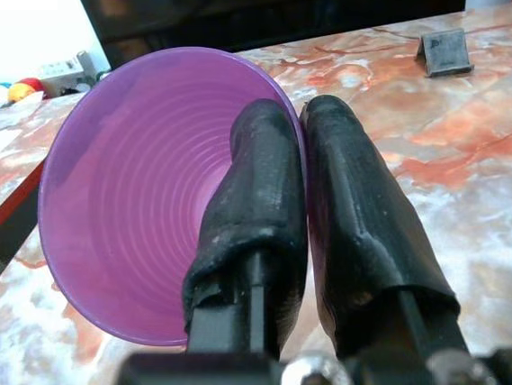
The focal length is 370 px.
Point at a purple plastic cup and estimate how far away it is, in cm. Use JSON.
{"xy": [139, 160], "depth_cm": 12.4}
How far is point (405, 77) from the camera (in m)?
0.551
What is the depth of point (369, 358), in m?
0.054
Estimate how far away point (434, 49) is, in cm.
53.8
